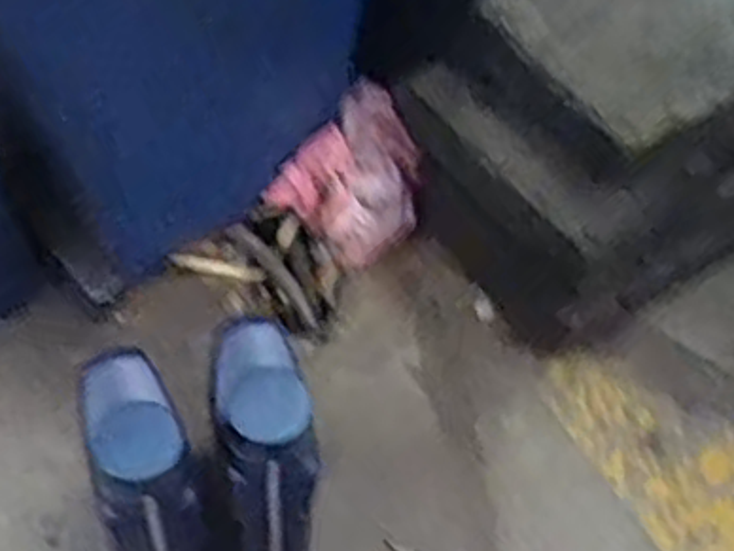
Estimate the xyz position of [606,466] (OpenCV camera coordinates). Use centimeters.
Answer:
(18.1, 14.5, 83.2)

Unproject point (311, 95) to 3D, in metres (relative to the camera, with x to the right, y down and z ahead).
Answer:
(-0.046, -0.147, 0.877)

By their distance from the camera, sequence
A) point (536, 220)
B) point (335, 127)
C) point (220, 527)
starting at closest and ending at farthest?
point (220, 527), point (536, 220), point (335, 127)

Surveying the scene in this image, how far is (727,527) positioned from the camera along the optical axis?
811 millimetres

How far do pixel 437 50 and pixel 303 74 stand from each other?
0.443 ft

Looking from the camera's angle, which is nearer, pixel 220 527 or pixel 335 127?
pixel 220 527

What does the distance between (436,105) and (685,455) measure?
329 mm

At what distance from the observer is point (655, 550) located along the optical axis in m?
0.795

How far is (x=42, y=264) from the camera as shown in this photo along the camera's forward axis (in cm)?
83.7

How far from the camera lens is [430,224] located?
0.904 metres

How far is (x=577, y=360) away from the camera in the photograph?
872 mm

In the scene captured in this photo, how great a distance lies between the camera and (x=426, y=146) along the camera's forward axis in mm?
819

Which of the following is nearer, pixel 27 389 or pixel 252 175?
pixel 27 389

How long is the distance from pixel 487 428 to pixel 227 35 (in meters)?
0.369

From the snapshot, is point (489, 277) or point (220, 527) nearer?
point (220, 527)

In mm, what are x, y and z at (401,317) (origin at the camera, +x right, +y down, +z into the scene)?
(29, 34, 894)

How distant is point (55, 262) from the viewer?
841mm

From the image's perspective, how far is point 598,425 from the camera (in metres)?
0.850

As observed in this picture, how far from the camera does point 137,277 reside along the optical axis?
87.1 cm

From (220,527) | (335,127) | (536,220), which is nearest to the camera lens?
(220,527)

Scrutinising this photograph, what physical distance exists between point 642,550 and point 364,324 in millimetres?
270

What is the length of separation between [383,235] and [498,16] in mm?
223

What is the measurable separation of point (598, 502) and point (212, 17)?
47.3 centimetres
